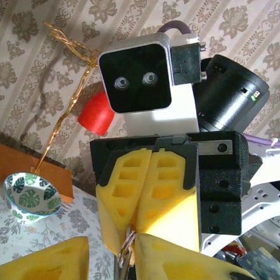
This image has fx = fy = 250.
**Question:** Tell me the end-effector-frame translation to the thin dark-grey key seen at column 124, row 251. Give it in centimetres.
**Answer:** 0.5 cm right, 0.5 cm down and 0.2 cm forward

